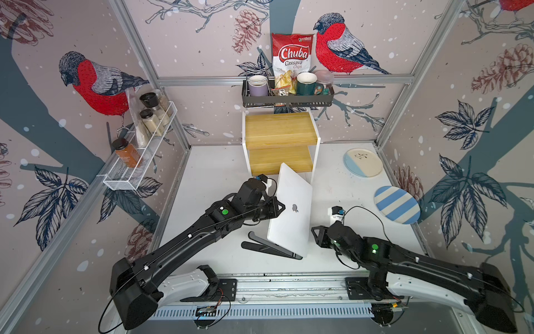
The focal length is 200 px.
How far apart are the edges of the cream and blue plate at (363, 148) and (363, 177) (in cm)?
20.5
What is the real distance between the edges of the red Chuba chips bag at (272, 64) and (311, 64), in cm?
16.9
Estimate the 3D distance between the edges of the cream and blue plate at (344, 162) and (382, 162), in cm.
21.4
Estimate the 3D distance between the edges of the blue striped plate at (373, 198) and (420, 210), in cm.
21.0
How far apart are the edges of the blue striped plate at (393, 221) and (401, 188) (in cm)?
19.3
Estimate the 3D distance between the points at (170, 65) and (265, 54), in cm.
43.1
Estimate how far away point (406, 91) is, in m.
0.995
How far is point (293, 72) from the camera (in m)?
0.854
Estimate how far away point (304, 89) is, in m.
0.835
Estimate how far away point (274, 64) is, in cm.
81.9
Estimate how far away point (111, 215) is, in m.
0.700
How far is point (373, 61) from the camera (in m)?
0.923
